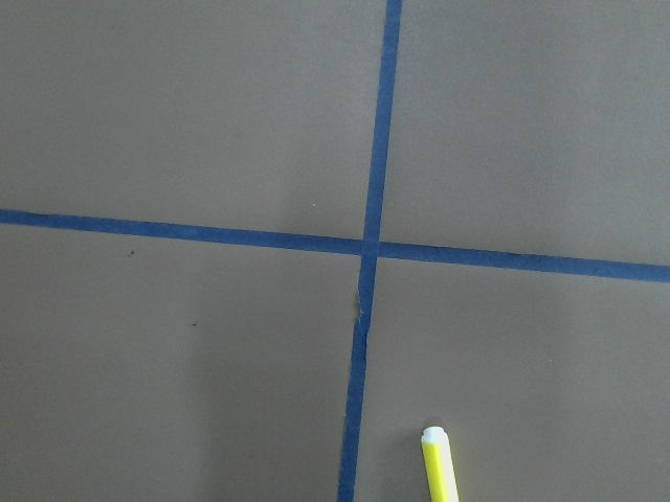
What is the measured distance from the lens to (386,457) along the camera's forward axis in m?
0.299

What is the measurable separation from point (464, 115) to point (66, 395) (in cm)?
32.0

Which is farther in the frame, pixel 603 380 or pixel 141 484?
pixel 141 484

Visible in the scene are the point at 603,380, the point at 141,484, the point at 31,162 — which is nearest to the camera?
the point at 603,380

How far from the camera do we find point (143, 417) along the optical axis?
1.035 ft

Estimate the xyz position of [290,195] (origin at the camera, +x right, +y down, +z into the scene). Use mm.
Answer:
(-30, -36, 317)

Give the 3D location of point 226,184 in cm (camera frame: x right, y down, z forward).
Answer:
(-7.3, -4.3, 32.2)

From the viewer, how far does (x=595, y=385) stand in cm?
29.1

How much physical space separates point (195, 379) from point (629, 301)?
0.275 metres

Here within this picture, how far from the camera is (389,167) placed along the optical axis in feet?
1.025

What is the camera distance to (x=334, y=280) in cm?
31.0

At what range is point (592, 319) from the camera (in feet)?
0.963

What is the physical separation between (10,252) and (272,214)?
0.185m

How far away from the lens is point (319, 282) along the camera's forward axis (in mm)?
311

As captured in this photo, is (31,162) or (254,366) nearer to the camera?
(254,366)

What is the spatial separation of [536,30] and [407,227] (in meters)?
0.151

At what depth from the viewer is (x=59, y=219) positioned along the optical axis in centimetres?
33.1

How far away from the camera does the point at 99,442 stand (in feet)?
1.040

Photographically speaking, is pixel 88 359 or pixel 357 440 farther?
pixel 88 359

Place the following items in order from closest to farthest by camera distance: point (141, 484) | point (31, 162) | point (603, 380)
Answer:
point (603, 380) < point (141, 484) < point (31, 162)

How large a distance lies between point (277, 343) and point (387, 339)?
0.070 m

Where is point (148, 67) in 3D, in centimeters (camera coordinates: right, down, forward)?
(-13.0, -12.6, 33.3)

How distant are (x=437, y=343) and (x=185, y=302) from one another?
16.4cm
